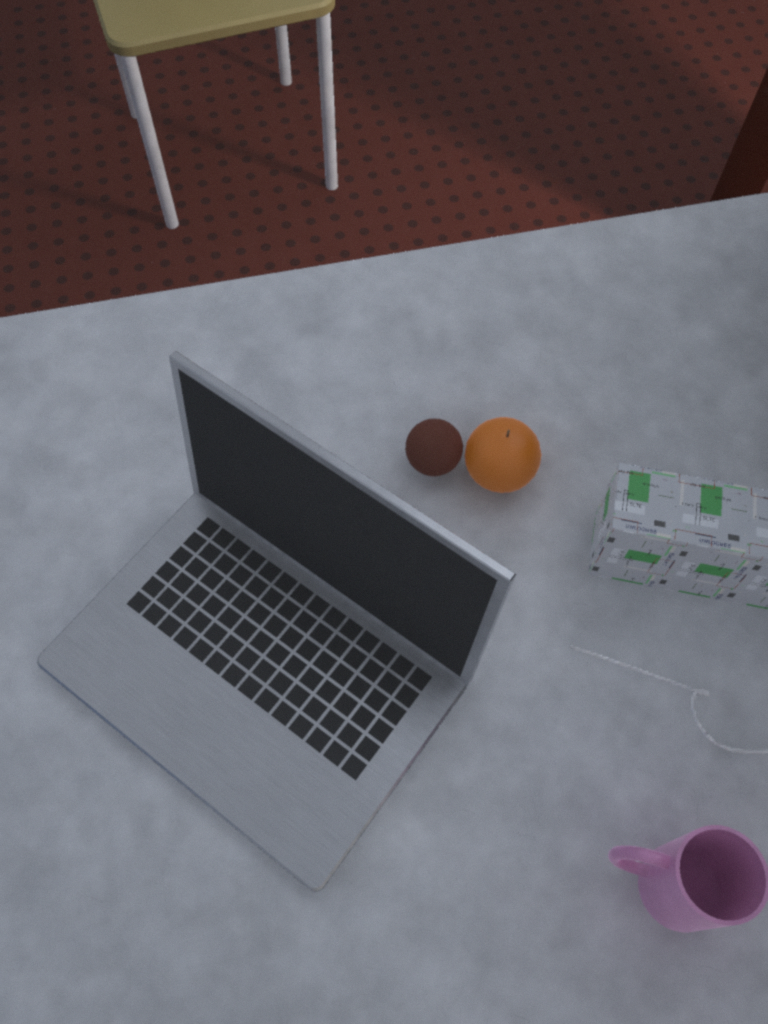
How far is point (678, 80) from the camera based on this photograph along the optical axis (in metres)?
2.316

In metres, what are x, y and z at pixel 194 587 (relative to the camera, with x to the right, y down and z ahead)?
(-0.174, 0.069, 0.839)

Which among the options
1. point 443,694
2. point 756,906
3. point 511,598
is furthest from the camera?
point 511,598

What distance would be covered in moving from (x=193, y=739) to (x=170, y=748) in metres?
0.020

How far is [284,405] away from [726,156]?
1722mm

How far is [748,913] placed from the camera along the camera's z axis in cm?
64.3

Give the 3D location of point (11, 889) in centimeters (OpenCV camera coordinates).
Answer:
(-29.9, 30.3, 73.2)

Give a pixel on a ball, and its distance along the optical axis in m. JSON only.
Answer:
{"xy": [434, 447], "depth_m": 0.864}

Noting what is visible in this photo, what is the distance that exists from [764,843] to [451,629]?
31.5 centimetres

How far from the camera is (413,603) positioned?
753 mm

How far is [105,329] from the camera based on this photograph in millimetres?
990

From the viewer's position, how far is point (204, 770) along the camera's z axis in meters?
0.765

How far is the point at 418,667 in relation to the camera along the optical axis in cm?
80.7

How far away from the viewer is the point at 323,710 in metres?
0.788

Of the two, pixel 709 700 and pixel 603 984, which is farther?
pixel 709 700

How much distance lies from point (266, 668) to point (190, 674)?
67 millimetres

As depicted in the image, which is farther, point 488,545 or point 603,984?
point 488,545

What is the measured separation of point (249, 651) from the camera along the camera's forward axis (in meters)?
0.812
